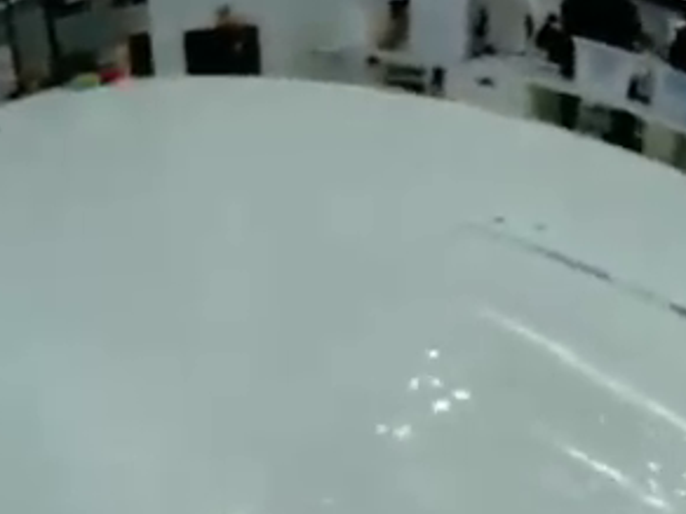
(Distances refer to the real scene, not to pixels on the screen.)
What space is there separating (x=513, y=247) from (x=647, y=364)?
0.143 m

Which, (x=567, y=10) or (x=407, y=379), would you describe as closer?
(x=407, y=379)

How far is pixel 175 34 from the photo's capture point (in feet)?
8.416

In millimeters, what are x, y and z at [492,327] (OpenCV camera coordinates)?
(83, 36, 266)

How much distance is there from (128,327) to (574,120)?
3677mm

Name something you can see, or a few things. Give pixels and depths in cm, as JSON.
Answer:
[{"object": "white tabletop", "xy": [217, 299], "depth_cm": 27.7}]

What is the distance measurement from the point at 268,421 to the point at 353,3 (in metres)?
2.619

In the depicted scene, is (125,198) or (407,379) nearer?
(407,379)

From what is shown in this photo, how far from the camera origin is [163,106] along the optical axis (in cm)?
89.9

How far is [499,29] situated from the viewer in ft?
11.710

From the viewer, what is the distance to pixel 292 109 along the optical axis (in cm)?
82.4

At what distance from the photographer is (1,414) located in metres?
0.182

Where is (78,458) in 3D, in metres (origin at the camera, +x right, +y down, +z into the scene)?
(-0.105, 0.078, 0.166)

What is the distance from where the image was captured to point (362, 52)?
96.40 inches

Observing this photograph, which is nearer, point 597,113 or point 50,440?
point 50,440

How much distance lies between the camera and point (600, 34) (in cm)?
223.7

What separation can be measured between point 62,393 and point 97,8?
5.674 m

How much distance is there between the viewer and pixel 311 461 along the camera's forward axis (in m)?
0.177
